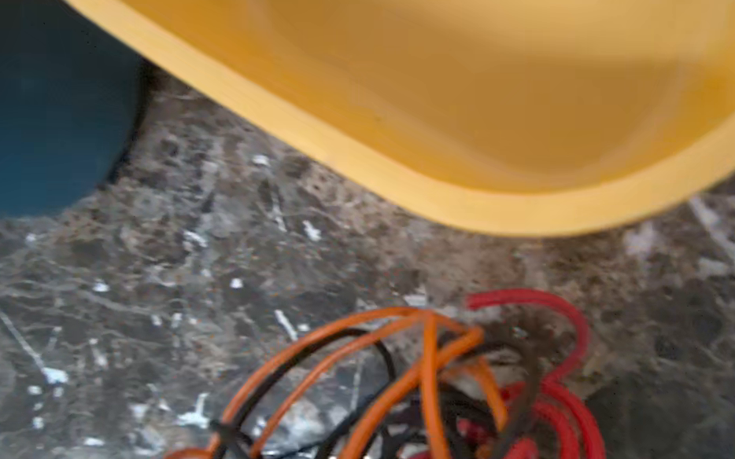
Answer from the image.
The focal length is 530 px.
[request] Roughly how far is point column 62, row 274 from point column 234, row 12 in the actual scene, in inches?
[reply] Measured in 3D, the distance from point column 62, row 274 to point column 234, row 12 is 4.0 in.
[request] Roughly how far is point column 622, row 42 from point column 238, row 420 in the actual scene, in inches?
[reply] Measured in 3D, the distance from point column 622, row 42 to point column 238, row 420 is 5.3 in.
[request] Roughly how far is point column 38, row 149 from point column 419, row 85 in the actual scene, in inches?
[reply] Measured in 3D, the distance from point column 38, row 149 to point column 419, row 85 is 4.0 in.
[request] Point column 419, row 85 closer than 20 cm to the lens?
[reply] Yes
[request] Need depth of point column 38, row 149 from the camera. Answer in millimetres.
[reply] Measured from the camera, point column 38, row 149 is 155 mm away.
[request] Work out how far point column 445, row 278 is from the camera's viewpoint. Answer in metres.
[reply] Relative to the camera, point column 445, row 278 sits at a depth of 0.144 m.
